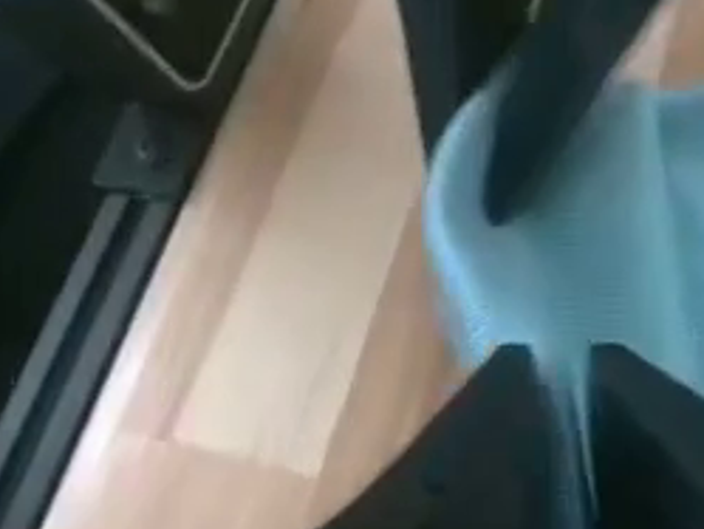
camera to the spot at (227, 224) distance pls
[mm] 203 mm.
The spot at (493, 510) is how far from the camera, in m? 0.066 m.
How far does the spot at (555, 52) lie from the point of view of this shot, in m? 0.127 m.
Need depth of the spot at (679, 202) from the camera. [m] 0.155 m.
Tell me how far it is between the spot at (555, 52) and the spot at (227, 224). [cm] 9.6 cm.
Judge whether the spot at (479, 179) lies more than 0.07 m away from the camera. Yes.
